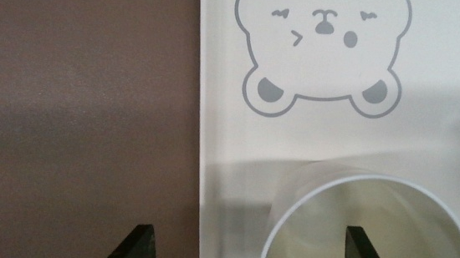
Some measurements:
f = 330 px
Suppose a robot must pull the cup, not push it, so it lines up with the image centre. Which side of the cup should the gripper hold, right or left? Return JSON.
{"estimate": "left"}

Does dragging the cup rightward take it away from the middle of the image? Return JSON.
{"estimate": "yes"}

